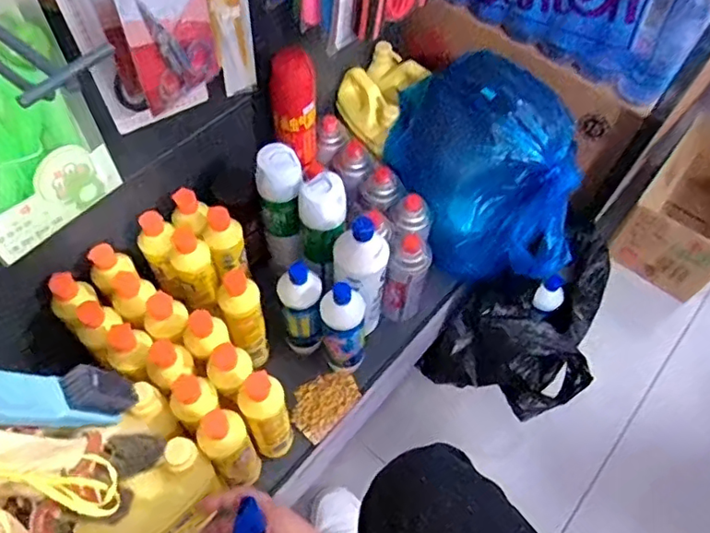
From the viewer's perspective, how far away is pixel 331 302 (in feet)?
2.472

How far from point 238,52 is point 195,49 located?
0.528 feet

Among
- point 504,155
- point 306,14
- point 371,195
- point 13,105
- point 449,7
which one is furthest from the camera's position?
point 449,7

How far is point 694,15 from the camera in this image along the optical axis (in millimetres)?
755

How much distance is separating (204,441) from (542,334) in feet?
1.761

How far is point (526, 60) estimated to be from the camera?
969 millimetres

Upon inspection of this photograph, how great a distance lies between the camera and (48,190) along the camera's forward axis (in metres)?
0.425

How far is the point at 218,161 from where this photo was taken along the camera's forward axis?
80.6 centimetres

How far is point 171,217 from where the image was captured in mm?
791

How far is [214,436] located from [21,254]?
29.4cm

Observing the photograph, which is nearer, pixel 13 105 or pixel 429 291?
pixel 13 105

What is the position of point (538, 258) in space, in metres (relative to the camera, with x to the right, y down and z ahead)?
(0.237, -0.010, 0.739)

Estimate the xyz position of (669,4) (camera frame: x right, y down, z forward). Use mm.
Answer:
(420, -350, 766)

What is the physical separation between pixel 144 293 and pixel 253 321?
0.144 meters

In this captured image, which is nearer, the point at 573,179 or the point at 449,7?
the point at 573,179

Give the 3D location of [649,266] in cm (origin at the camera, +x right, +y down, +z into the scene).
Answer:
(58.2, 0.1, 113.5)

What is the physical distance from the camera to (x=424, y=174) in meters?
0.850

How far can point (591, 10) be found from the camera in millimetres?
842

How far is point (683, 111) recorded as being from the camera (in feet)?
3.876

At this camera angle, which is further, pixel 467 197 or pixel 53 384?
pixel 467 197

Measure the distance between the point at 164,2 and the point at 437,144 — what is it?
495mm

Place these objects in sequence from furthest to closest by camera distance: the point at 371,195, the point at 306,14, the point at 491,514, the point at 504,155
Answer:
1. the point at 371,195
2. the point at 504,155
3. the point at 306,14
4. the point at 491,514

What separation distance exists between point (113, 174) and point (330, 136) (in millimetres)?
502
